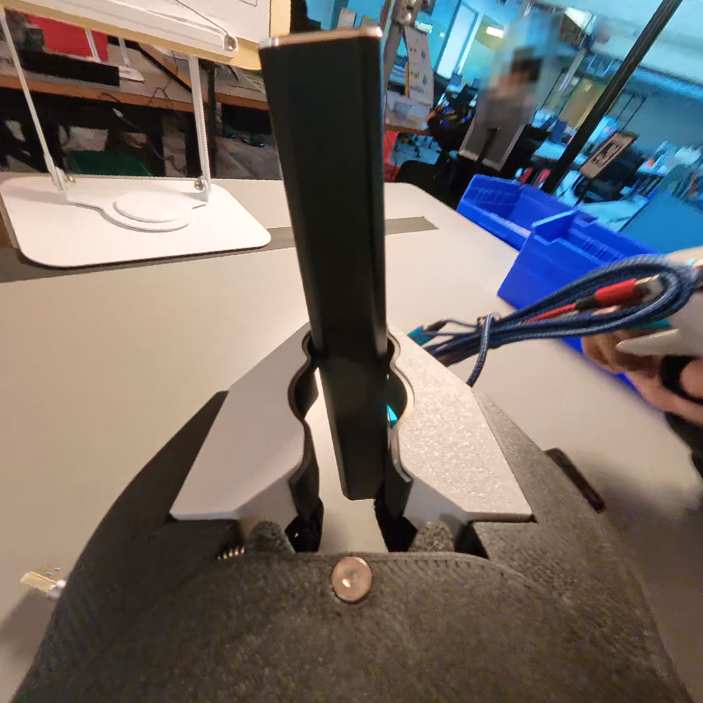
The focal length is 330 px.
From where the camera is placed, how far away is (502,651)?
0.042 metres

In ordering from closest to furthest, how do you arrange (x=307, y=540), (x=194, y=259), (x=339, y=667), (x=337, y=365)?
(x=339, y=667) < (x=337, y=365) < (x=307, y=540) < (x=194, y=259)

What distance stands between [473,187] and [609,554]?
2.704ft

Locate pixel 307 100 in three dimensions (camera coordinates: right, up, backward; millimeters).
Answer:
(-9, 49, -66)

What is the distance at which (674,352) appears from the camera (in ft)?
0.564

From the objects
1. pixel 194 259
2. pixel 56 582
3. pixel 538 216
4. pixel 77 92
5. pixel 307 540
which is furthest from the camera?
pixel 77 92

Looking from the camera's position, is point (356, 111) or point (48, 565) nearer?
point (356, 111)

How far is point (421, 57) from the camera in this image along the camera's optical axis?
2.442 metres

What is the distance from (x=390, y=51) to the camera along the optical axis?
558mm

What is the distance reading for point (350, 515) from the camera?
0.656 feet

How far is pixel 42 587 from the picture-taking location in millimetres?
135

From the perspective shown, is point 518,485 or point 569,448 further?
point 569,448

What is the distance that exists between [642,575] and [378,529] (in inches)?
7.66

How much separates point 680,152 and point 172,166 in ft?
21.440

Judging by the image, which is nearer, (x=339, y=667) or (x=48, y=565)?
(x=339, y=667)

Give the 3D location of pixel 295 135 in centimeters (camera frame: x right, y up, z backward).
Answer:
(-1.2, 4.5, -6.9)

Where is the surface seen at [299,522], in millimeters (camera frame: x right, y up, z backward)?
(-30, -99, -186)

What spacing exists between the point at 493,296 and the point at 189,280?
1.276ft

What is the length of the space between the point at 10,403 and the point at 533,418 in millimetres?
393

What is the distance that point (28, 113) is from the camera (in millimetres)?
1094

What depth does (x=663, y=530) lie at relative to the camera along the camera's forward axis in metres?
0.258

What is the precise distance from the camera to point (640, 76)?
4781 mm

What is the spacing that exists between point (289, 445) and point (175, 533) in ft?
0.091
